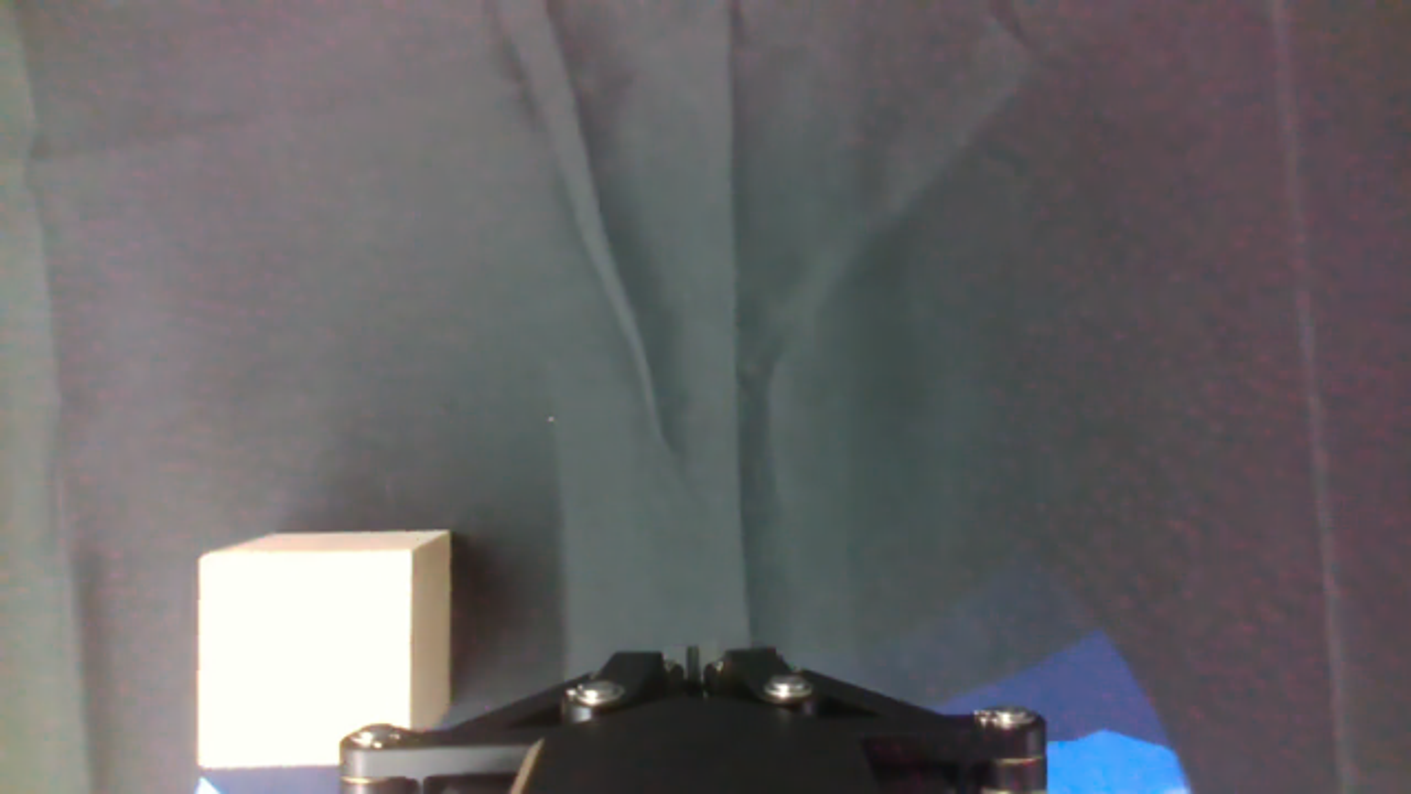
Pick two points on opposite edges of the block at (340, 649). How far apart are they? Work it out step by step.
Physical size ~ 7.7 cm
Edge pixels: (197, 649), (450, 649)
Size in pixels = 450 - 197 = 253 px
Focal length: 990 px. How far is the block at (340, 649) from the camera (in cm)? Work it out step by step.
Depth = focal length * physical size / size in pixels = 990 * 7.7 / 253 = 30.1 cm
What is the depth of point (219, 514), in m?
0.345
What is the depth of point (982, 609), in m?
0.359
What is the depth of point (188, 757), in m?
0.340
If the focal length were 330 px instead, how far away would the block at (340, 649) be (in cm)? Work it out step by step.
Depth = focal length * physical size / size in pixels = 330 * 7.7 / 253 = 10.0 cm
